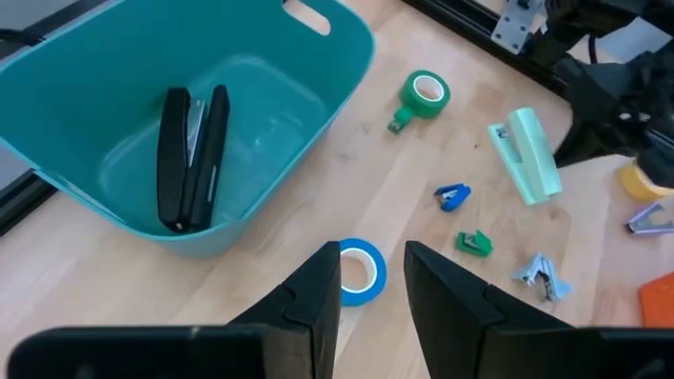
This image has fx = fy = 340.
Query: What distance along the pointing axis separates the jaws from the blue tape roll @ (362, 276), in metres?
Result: Roughly 0.190 metres
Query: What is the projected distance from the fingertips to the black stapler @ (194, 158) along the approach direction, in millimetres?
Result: Roughly 218 millimetres
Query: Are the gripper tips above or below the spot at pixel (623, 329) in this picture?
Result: Above
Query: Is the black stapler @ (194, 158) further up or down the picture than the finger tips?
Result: Up
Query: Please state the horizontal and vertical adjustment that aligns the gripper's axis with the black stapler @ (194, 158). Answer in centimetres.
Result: Left: 14.9 centimetres; down: 2.4 centimetres
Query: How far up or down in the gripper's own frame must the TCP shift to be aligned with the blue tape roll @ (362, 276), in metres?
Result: Down: 0.136 metres
